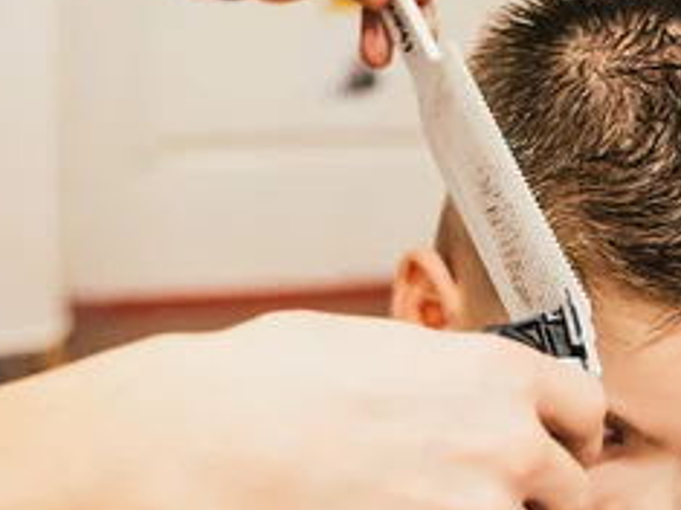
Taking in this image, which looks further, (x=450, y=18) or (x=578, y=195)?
(x=450, y=18)

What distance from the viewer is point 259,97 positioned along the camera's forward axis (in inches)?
106

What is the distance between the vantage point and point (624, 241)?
3.00ft

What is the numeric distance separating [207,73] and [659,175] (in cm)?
182

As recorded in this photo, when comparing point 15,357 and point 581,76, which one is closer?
point 581,76

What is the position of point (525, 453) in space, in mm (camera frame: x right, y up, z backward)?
(73, -78, -556)

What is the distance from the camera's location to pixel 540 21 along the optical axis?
40.9 inches

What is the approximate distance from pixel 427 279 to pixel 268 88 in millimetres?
1701

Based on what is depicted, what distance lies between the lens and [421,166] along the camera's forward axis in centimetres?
286

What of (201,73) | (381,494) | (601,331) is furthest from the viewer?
(201,73)

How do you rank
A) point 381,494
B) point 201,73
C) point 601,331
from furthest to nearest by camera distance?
1. point 201,73
2. point 601,331
3. point 381,494

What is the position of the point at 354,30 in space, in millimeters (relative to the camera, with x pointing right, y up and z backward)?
(29, 415, -2674)

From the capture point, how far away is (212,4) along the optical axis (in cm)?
258

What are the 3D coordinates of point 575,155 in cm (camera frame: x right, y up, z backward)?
(16, 7, -94)

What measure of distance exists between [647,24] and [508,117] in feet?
0.38

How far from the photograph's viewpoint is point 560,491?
0.58m

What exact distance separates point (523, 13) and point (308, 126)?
1.72m

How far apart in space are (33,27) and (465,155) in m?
1.70

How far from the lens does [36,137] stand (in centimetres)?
248

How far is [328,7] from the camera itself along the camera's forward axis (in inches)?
103

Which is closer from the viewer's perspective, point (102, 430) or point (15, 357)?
point (102, 430)

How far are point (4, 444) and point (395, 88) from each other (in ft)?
7.42

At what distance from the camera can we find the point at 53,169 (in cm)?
253
